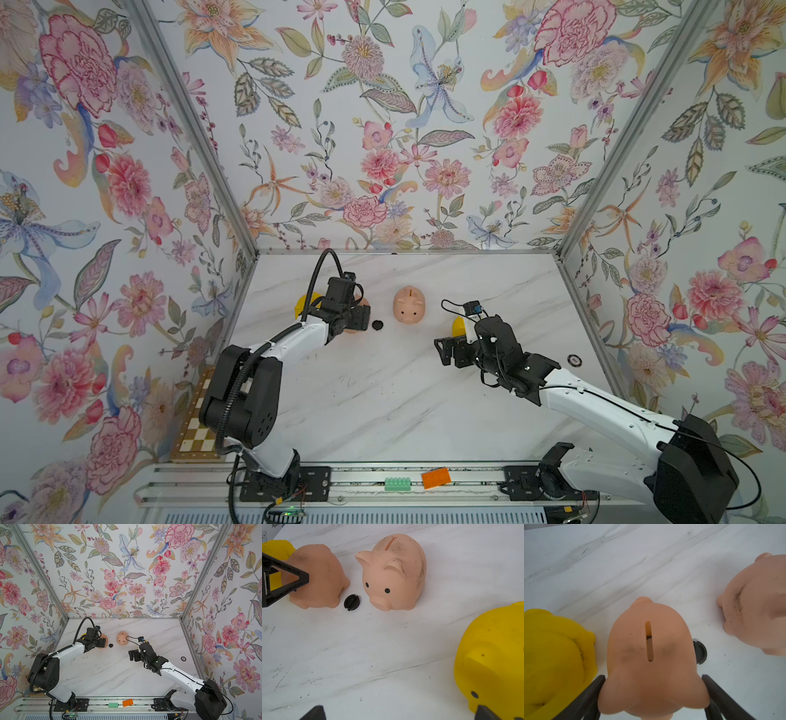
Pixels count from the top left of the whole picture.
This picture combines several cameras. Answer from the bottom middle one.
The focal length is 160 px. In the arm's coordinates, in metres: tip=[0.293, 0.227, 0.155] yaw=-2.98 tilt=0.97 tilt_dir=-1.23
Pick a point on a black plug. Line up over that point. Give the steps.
Black plug: at (351, 602)
Going straight down, the gripper lands at: (425, 716)
Offset right in the picture ≈ -0.139 m
Offset up in the picture ≈ 0.198 m
Picture right, in the arm's axes = (cos(yaw), sin(yaw)) = (cos(-2.98), sin(-2.98)) = (-0.987, -0.161)
Picture up, in the arm's axes = (-sin(yaw), cos(yaw)) = (0.161, -0.987)
Move = offset right * picture right + offset up * picture up = -0.139 * (-0.987, -0.161) + 0.198 * (0.161, -0.987) = (0.169, -0.173) m
New position = tip + move = (0.293, 0.227) + (0.169, -0.173) = (0.462, 0.054) m
Distance to move = sqrt(0.169^2 + (-0.173)^2) = 0.242 m
Lined up before the move (within 0.02 m)? 0.242 >= 0.02, so no
